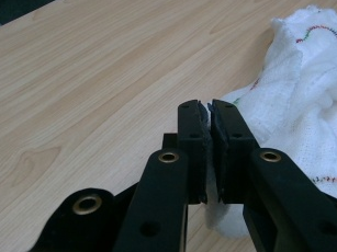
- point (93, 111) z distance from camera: 7.8 in.
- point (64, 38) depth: 10.0 in.
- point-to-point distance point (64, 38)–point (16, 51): 1.8 in.
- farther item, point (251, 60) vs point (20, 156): Point (251, 60).
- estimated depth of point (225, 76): 8.1 in.
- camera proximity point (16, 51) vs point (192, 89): Point (192, 89).
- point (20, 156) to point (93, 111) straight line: 2.4 in.
